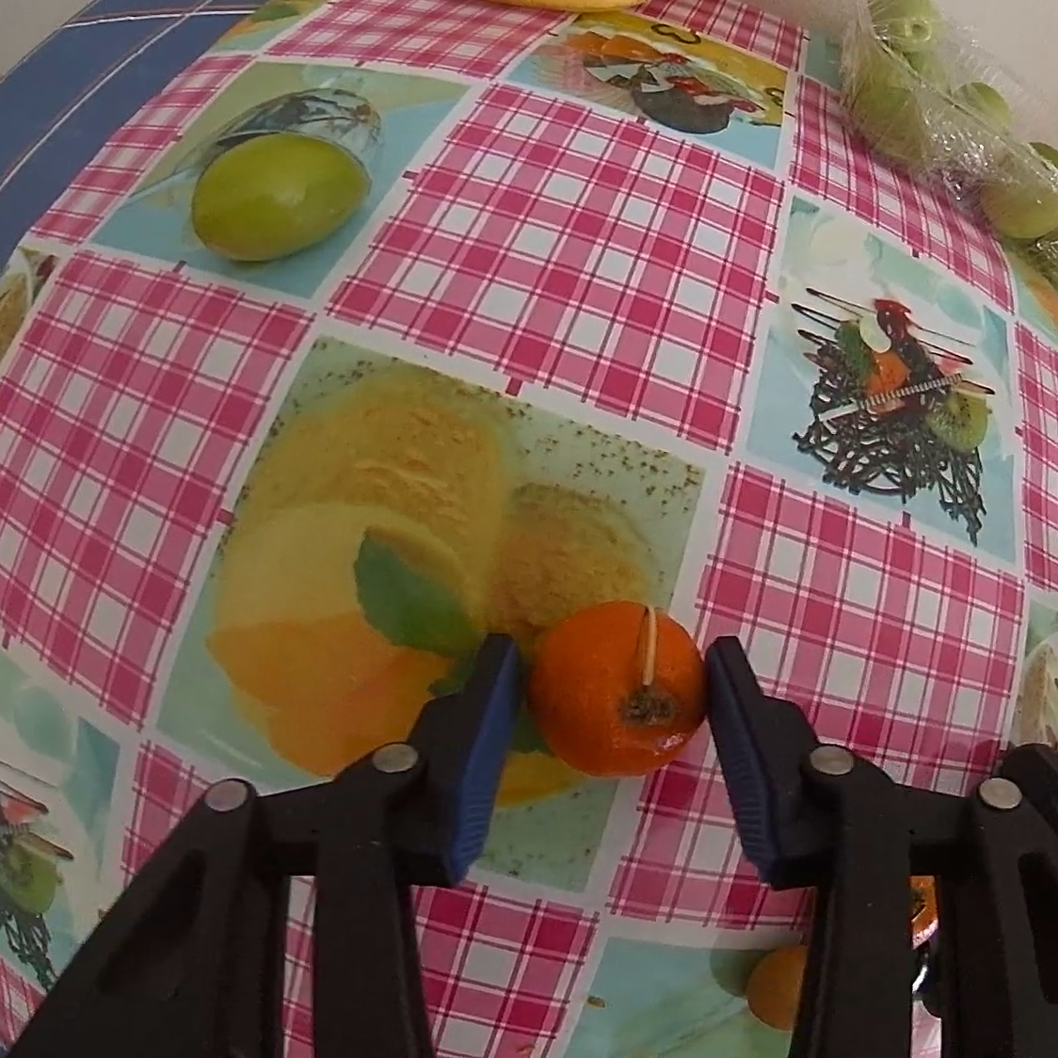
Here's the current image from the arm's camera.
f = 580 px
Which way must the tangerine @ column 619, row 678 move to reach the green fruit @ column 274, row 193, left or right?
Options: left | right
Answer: left
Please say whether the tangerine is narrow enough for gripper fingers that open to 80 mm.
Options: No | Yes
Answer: Yes
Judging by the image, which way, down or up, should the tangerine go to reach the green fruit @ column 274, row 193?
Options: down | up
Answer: up
